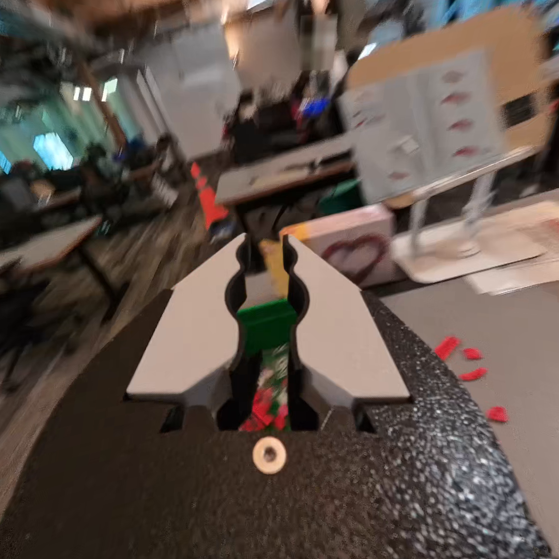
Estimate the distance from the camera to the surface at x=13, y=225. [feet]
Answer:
Approximately 9.4 feet
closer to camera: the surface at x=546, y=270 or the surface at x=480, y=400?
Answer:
The surface at x=480, y=400
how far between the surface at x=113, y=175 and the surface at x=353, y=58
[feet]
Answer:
Approximately 11.4 feet
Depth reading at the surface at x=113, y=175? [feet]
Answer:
Approximately 11.5 feet
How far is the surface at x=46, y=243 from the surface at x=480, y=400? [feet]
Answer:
Approximately 8.7 feet
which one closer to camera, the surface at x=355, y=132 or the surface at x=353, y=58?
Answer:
The surface at x=355, y=132
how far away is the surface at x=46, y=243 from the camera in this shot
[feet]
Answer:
Approximately 6.6 feet
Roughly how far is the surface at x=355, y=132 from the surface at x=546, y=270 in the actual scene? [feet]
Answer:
Approximately 1.3 feet
